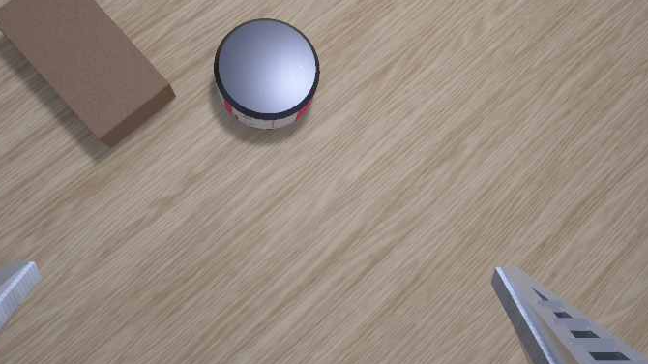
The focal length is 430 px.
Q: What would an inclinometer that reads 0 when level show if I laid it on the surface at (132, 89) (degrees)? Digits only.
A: 0
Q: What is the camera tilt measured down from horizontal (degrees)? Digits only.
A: 77
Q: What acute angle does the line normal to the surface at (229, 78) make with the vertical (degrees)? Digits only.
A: 0
